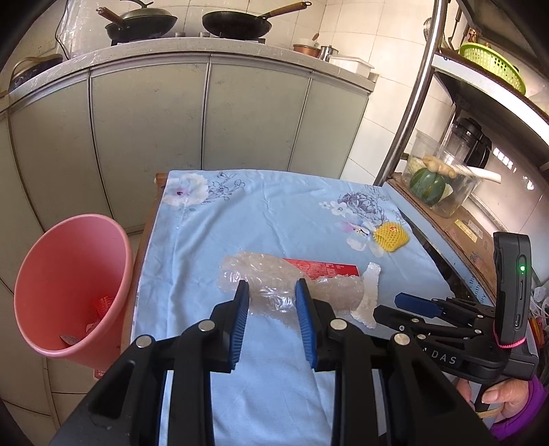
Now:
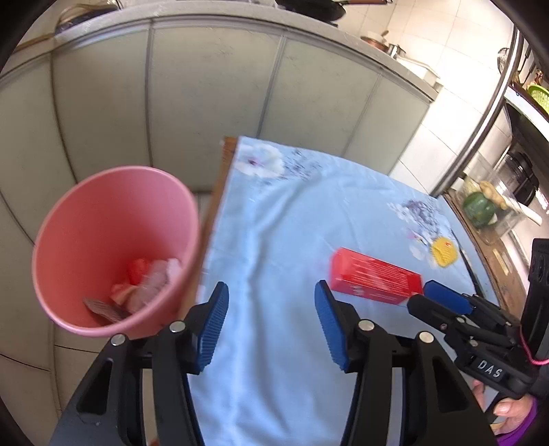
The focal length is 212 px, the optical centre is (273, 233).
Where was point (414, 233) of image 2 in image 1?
[352, 226]
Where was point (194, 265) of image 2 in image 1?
[129, 291]
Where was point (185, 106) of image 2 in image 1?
[129, 147]
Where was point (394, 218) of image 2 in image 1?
[327, 215]
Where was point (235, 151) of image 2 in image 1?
[165, 186]
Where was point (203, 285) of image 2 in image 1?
[136, 306]
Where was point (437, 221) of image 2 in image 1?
[382, 207]
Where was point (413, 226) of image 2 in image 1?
[352, 219]
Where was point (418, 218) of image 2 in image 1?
[357, 210]
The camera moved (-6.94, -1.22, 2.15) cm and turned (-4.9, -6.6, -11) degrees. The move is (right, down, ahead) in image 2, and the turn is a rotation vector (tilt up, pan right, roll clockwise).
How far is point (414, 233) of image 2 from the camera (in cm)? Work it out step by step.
Match in image 1: (352, 226)
Lens distortion: too large to triangulate
Depth ≈ 32.5 cm
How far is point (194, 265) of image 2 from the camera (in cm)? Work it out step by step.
Match in image 1: (129, 291)
Lens distortion: too large to triangulate
Depth ≈ 18.6 cm
